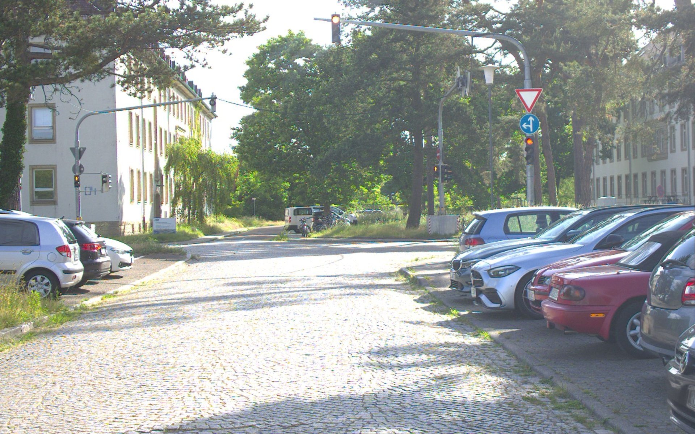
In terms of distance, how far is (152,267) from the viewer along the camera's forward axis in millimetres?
33688

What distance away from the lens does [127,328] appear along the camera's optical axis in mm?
16314

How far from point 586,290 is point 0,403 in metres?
5.68

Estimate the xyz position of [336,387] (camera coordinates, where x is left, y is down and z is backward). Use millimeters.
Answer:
(79, 1485, -10604)

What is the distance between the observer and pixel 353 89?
64.5m

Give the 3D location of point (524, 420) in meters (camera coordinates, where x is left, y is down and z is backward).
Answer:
(-1.33, 1.53, -9.17)

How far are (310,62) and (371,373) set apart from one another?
6837 centimetres

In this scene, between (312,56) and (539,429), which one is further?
(312,56)

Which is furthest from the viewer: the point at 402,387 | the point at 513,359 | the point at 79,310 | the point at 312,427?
the point at 79,310

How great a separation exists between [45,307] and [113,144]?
52.8 m

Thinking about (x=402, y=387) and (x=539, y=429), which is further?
(x=402, y=387)

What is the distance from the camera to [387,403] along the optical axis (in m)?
9.80

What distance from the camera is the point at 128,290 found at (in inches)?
972

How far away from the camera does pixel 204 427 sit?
8.71m

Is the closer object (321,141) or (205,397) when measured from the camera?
(205,397)

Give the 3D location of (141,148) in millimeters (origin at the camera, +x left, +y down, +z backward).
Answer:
(12264, -3848, -74722)

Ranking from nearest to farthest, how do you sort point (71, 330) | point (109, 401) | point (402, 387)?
point (109, 401) < point (402, 387) < point (71, 330)

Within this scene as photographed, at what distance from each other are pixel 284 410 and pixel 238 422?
2.34ft

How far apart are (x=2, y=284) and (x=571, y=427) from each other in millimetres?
12016

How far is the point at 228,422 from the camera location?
8.87 m

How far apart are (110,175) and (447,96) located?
65.4 feet

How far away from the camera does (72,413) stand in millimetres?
9374

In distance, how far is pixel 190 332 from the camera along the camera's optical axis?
15244 millimetres
